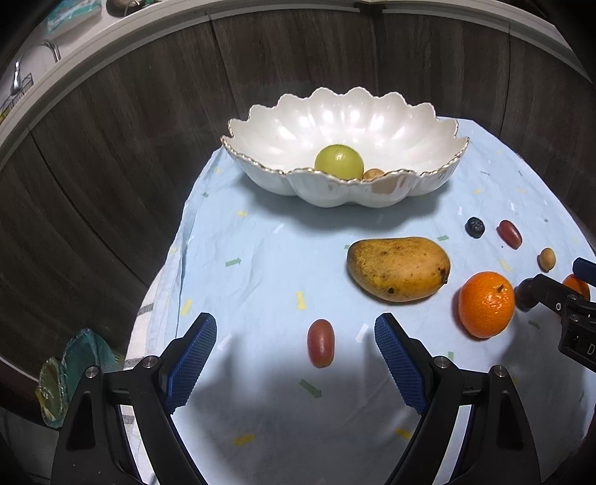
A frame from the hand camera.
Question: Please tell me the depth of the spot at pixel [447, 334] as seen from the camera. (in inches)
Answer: 5.0 inches

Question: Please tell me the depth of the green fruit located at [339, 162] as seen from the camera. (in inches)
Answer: 7.5 inches

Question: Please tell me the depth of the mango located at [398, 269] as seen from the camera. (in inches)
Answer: 5.3 inches

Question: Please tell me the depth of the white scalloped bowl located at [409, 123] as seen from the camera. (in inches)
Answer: 10.4 inches

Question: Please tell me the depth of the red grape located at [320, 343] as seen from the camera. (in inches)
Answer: 5.1 inches

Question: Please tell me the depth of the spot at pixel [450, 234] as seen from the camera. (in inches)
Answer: 7.0 inches

